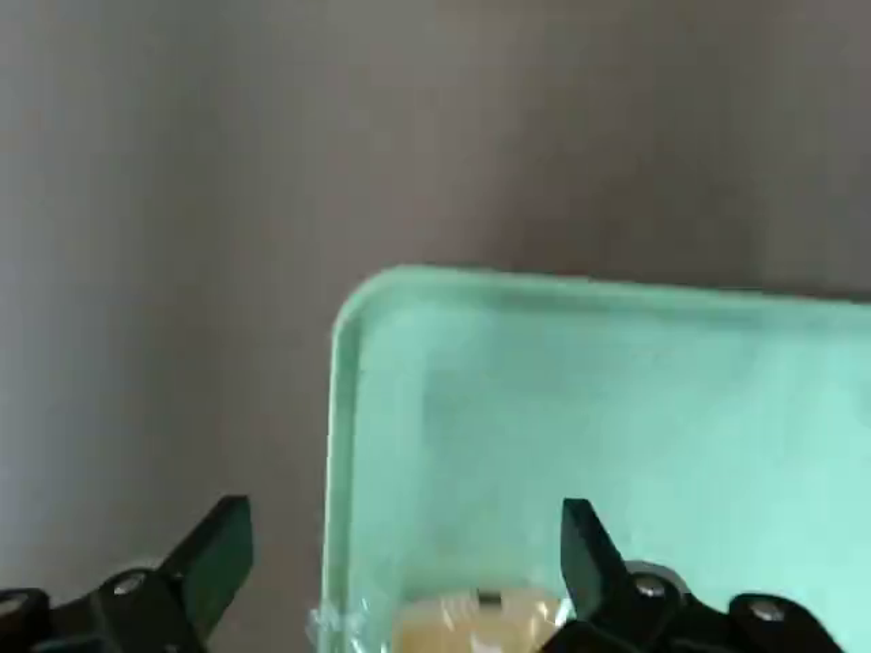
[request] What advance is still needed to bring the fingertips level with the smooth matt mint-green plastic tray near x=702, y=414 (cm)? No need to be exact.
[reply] Approx. 7 centimetres.
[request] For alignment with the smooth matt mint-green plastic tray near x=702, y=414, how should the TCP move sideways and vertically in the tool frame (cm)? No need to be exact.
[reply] Right 12 centimetres and up 1 centimetre.
